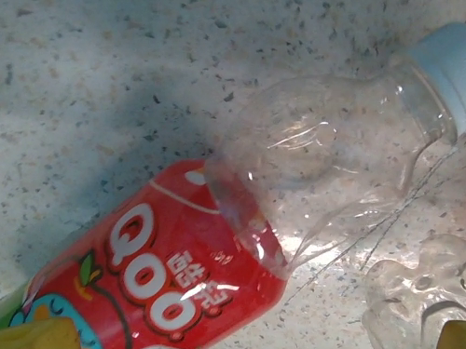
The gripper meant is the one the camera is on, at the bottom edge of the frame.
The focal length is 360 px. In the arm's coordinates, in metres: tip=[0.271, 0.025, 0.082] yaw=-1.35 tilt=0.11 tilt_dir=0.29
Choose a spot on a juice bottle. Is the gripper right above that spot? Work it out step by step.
Juice bottle: pixel (326, 169)
Spot straight below the gripper: (257, 301)
Offset right in the picture: about 0.028 m
Offset up in the picture: about 0.025 m
Picture right, in the arm's axes = (cos(yaw), sin(yaw)) = (cos(-1.35), sin(-1.35)) = (0.219, -0.976)
Picture up, in the arm's axes = (-sin(yaw), cos(yaw)) = (0.976, 0.219)
Move = offset right * picture right + offset up * picture up = 0.028 * (0.219, -0.976) + 0.025 * (0.976, 0.219) = (0.031, -0.022) m
New position = tip + move = (0.271, 0.025) + (0.031, -0.022) = (0.302, 0.003) m
Distance to move = sqrt(0.031^2 + (-0.022)^2) = 0.038 m
Lined up (within 0.02 m)? 0.038 >= 0.02, so no
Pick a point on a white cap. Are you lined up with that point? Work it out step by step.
White cap: pixel (461, 62)
Spot straight below the gripper: (257, 301)
Offset right in the picture: about 0.054 m
Offset up in the picture: about 0.066 m
Picture right, in the arm's axes = (cos(yaw), sin(yaw)) = (cos(-1.35), sin(-1.35)) = (0.219, -0.976)
Picture up, in the arm's axes = (-sin(yaw), cos(yaw)) = (0.976, 0.219)
Move = offset right * picture right + offset up * picture up = 0.054 * (0.219, -0.976) + 0.066 * (0.976, 0.219) = (0.076, -0.038) m
New position = tip + move = (0.271, 0.025) + (0.076, -0.038) = (0.347, -0.013) m
Distance to move = sqrt(0.076^2 + (-0.038)^2) = 0.085 m
Lined up (within 0.02 m)? 0.085 >= 0.02, so no
